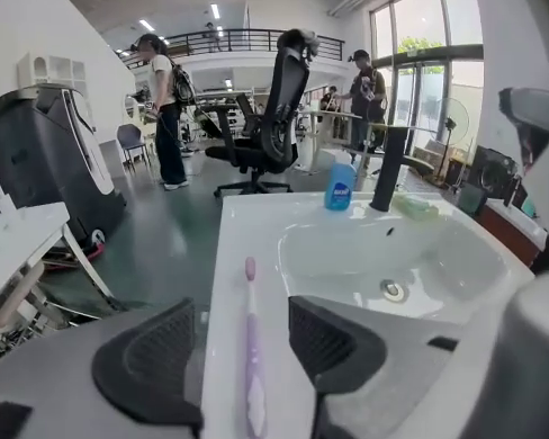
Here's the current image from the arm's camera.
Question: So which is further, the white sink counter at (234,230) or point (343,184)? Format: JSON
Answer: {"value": "point (343,184)"}

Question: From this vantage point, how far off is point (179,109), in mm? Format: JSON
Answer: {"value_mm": 1249}

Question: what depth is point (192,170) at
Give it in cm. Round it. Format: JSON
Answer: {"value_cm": 214}

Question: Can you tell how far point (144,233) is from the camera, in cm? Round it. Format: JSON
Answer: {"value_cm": 94}

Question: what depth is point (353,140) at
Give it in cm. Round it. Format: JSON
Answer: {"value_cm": 198}

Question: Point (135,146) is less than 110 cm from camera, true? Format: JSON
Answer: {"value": false}

